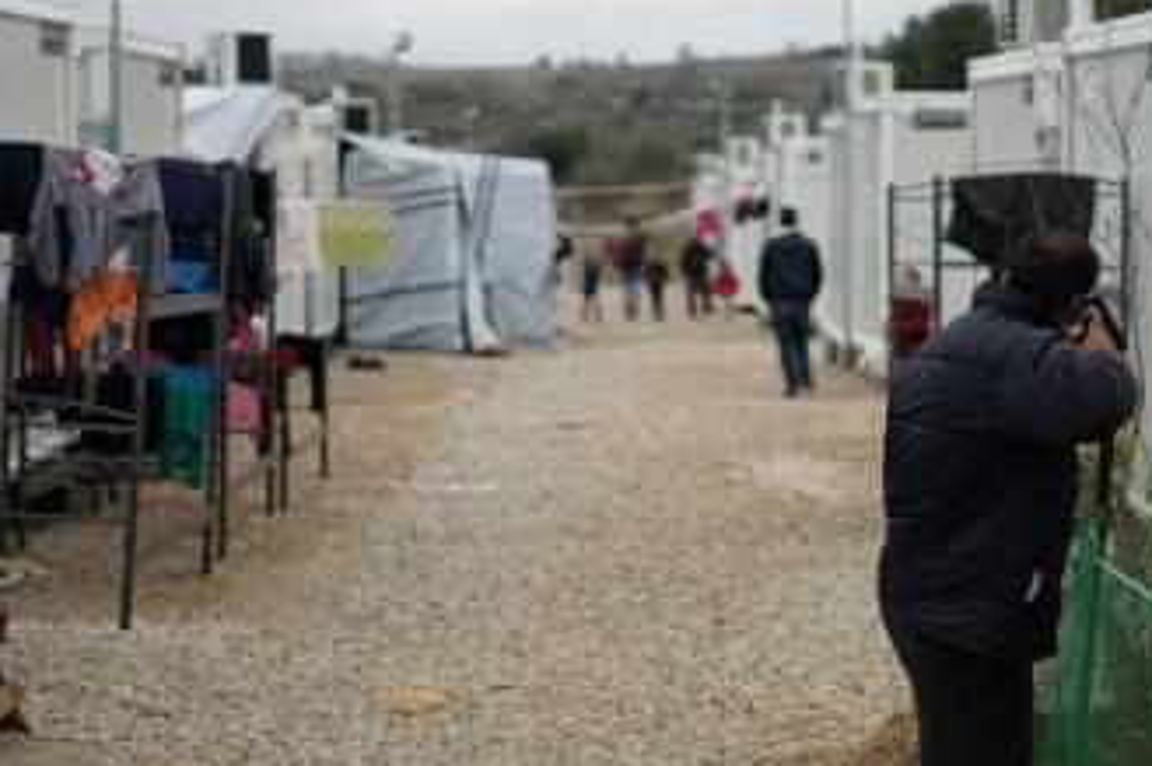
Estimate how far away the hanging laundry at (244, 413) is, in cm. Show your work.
Edge pixels: (243, 382), (245, 435)
Actual span: about 30.3 cm
Span in pixels = sqrt((245 - 243)^2 + (435 - 382)^2) = 53 px
Focal length: about 2200 px
Distance = focal length * actual span / span in pixels = 2200 * 30.3 / 53 = 1257.7 cm
